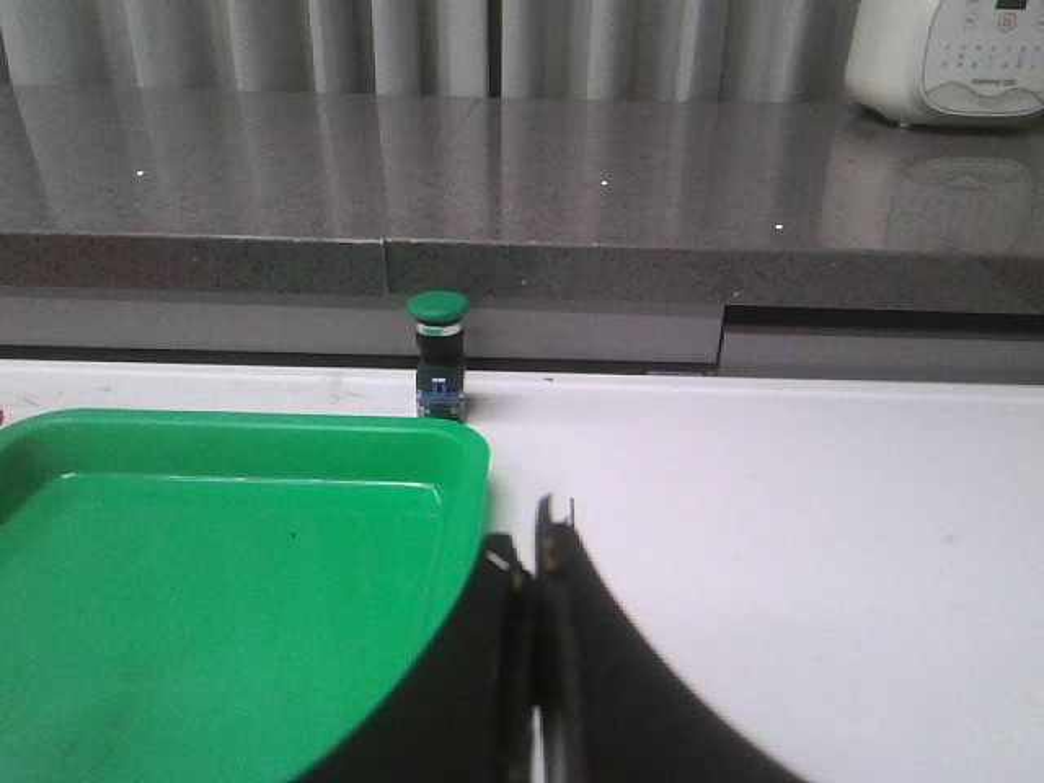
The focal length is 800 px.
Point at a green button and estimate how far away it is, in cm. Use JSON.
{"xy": [441, 309], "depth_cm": 47.3}
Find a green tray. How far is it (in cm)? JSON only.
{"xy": [225, 579], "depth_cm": 36.9}
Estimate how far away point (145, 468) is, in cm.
44.0
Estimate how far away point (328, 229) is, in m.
0.539
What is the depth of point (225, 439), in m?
0.436
